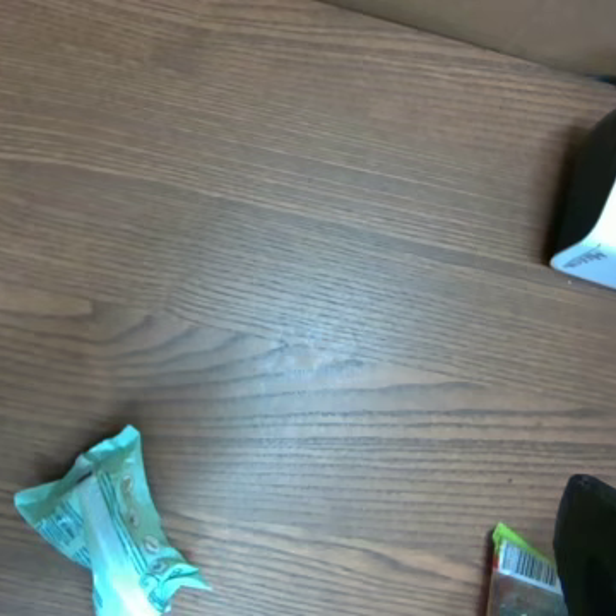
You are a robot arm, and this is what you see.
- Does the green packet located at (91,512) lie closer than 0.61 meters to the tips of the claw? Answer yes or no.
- Yes.
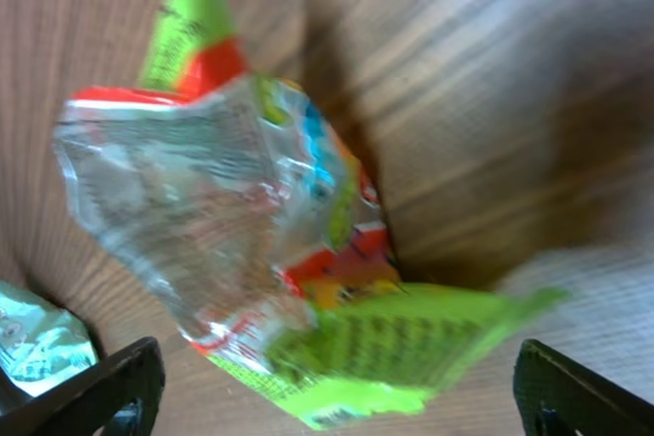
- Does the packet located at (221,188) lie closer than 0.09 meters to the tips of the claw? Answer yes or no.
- Yes.
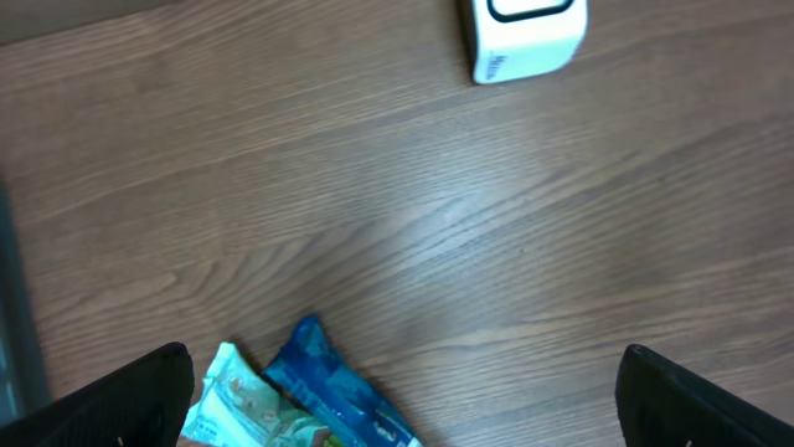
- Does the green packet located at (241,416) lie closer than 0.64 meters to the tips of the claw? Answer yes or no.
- Yes.
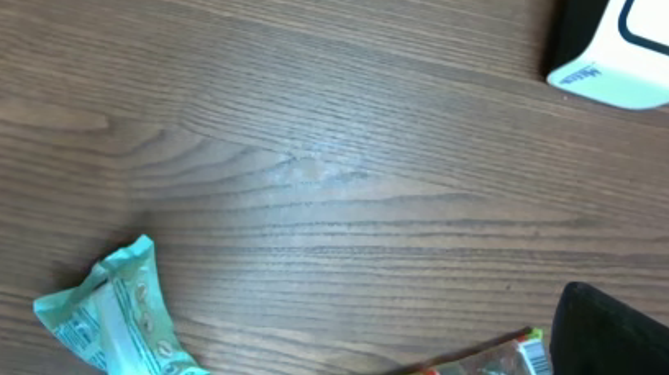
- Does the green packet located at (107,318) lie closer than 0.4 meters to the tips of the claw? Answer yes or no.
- Yes.
